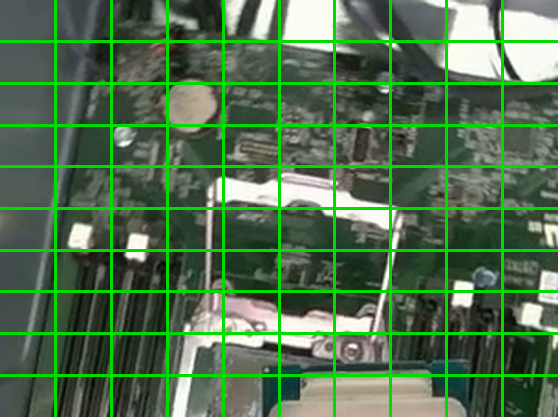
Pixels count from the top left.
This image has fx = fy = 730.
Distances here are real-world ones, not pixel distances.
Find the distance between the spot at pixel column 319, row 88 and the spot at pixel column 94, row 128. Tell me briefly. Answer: Around 87 millimetres, point to point.
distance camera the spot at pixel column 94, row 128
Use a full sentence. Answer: The camera is 279 millimetres from the spot at pixel column 94, row 128.
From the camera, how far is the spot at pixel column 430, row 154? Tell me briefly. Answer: The depth is 269 millimetres.
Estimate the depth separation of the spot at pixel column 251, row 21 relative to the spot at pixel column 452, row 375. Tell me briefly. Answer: Close to 129 millimetres.
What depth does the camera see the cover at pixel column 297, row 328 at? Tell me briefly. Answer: Around 263 millimetres.
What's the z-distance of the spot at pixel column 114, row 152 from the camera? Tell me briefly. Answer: I'd estimate 278 millimetres.
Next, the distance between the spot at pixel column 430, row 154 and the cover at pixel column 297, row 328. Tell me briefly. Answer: I get 81 millimetres.
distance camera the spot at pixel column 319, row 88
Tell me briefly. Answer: Depth: 273 millimetres.
